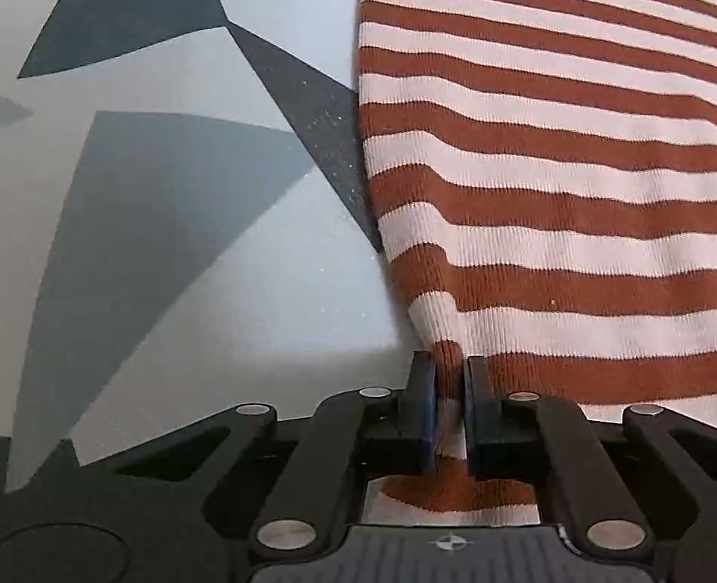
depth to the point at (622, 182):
19 cm
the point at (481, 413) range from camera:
11 cm
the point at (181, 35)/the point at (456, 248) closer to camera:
the point at (456, 248)
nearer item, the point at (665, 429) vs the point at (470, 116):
the point at (665, 429)
